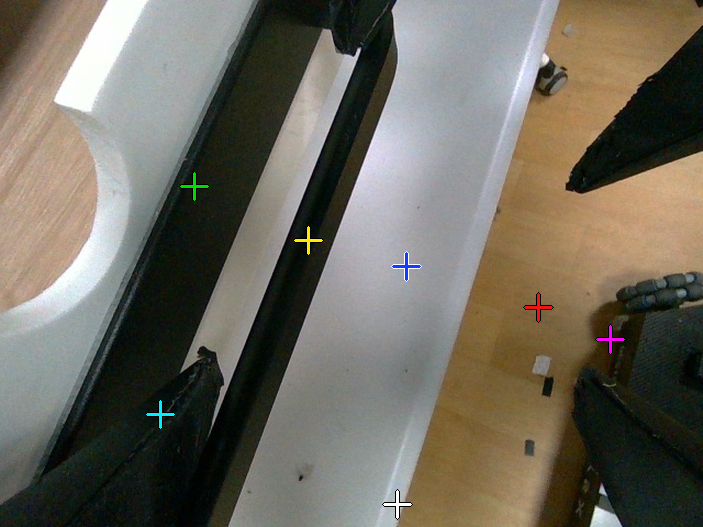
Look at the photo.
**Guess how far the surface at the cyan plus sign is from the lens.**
8 cm

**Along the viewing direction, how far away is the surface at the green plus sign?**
9 cm

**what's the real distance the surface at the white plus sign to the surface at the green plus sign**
19 cm

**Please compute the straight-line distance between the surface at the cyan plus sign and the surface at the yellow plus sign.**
5 cm

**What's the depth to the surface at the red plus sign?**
90 cm

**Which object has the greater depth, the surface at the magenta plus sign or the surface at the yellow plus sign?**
the surface at the magenta plus sign

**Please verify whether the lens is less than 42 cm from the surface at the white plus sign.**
yes

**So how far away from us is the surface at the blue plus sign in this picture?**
25 cm

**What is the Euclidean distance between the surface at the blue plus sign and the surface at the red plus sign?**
75 cm

